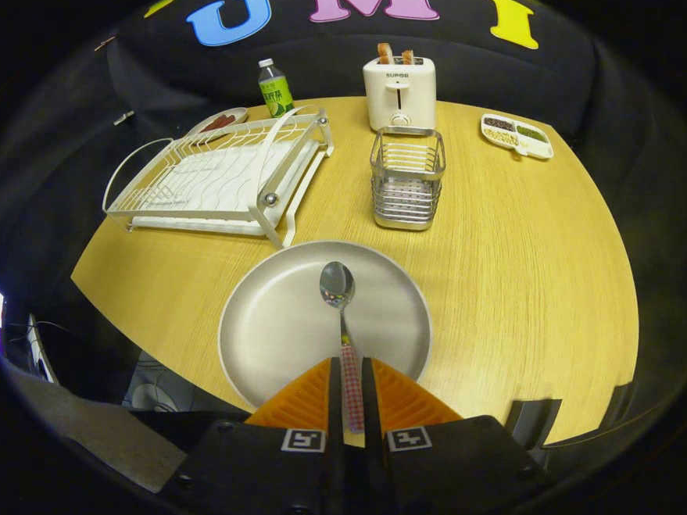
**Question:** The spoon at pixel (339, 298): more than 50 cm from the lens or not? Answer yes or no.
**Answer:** no

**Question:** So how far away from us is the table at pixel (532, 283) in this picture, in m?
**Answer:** around 0.218 m

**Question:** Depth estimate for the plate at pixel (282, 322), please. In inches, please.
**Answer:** around 9.5 in

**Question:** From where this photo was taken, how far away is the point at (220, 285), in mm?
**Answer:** around 296 mm

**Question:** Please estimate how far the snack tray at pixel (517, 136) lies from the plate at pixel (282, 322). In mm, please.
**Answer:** around 535 mm

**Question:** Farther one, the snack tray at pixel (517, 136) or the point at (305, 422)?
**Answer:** the snack tray at pixel (517, 136)

